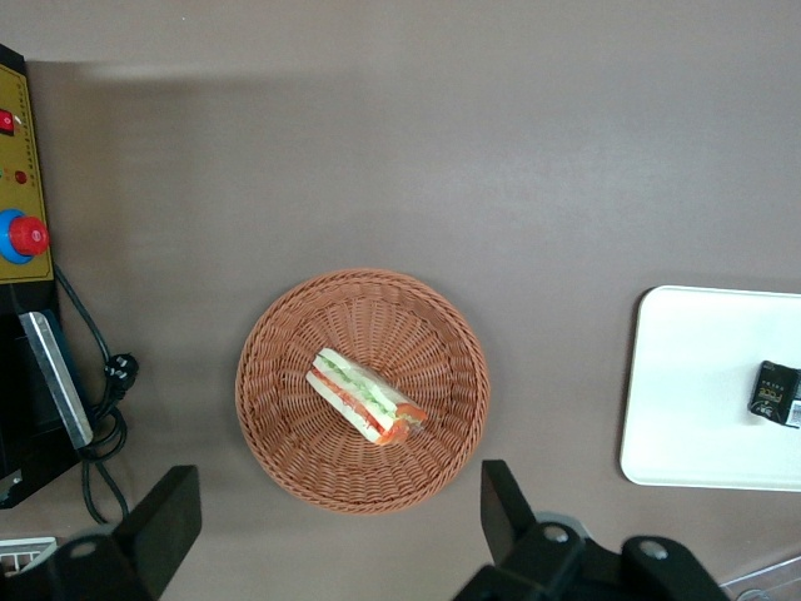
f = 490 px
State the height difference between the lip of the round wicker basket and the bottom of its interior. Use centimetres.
~4.2 cm
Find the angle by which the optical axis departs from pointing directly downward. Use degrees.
~6°
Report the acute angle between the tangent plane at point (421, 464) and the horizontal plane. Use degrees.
~49°
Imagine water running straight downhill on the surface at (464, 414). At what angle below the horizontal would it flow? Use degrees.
~53°
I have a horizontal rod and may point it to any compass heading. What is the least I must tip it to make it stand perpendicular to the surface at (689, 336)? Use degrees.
~90°
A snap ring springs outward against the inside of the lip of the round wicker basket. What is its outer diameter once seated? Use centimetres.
~27.4 cm
